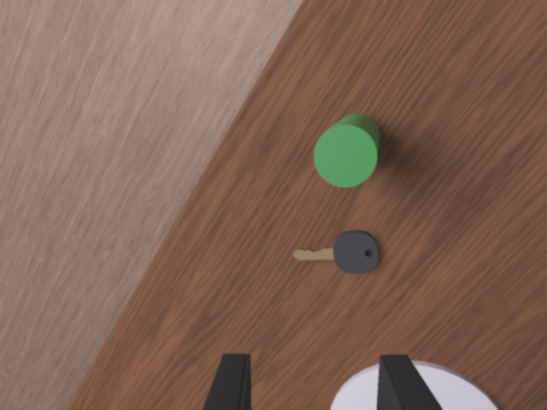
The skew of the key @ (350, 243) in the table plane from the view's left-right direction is 7 degrees.
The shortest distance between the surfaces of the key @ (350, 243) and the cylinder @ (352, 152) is 4 centimetres.
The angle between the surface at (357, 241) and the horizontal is 0 degrees.
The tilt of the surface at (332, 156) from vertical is 90 degrees.
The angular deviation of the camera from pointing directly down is 21 degrees.
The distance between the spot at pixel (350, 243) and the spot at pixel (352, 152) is 8 centimetres.
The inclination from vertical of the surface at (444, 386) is 90 degrees.
